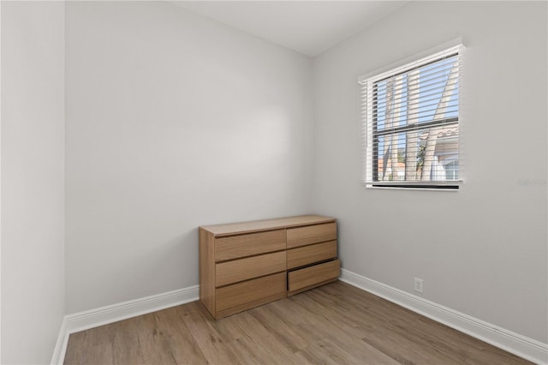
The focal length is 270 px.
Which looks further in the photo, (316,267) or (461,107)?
(316,267)

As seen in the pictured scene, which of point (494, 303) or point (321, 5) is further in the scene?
point (321, 5)

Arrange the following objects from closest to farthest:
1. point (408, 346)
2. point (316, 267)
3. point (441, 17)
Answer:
point (408, 346) → point (441, 17) → point (316, 267)

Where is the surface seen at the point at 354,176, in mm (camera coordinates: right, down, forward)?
(848, -67, 2812)

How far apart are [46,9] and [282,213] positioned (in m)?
2.46

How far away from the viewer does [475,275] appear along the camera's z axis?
6.33ft

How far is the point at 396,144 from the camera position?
97.6 inches

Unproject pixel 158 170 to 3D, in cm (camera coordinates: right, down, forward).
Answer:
(-98, -11, 229)

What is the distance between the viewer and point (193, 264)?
2477 millimetres

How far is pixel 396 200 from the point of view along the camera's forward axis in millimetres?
2439

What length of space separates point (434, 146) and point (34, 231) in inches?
102

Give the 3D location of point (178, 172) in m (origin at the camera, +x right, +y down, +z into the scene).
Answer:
(-0.85, -0.09, 2.39)

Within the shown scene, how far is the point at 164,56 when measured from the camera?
2.31 m

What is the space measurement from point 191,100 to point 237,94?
0.50 meters

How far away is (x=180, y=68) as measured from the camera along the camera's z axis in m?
2.39

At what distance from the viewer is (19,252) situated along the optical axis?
0.97 metres

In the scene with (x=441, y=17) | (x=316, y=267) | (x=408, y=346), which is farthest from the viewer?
(x=316, y=267)

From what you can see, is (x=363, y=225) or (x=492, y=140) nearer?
(x=492, y=140)

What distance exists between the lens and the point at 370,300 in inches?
96.7

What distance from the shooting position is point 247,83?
2.81m

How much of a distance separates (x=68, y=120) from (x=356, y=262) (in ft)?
9.20

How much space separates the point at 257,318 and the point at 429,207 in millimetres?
1656

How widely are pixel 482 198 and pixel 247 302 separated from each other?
1.95 m
